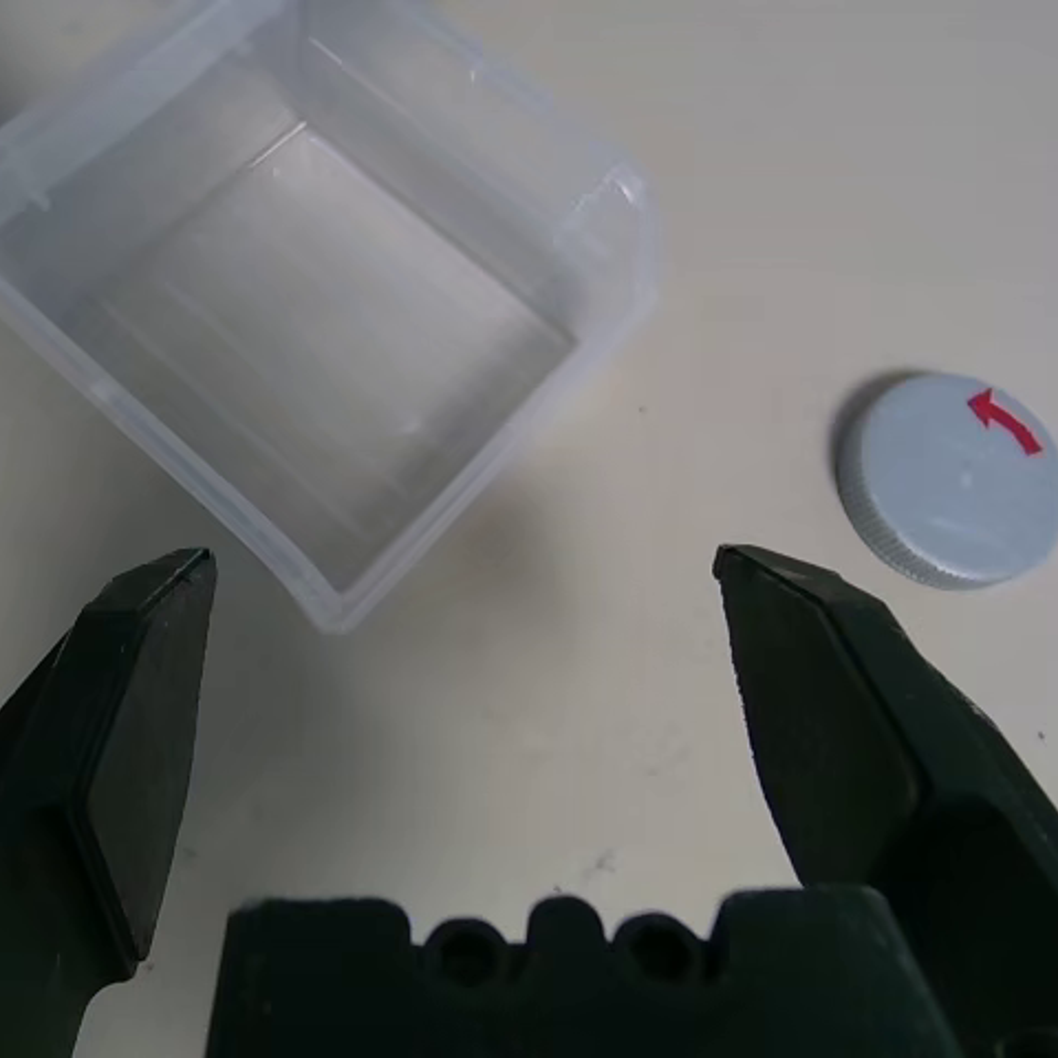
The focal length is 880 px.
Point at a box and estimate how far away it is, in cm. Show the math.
Location: (294, 333)
Edge pixels: (118, 49), (516, 437)
Size in pixels = √((516 − 118)² + (437 − 49)²) = 556 px
Physical size ≈ 13.1 cm
Distance from the camera = focal length × physical size ÷ size in pixels = 880 × 13.1 ÷ 556 = 20.7 cm
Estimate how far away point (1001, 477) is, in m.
0.19
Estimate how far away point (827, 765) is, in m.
0.09
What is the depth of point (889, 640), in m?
0.09
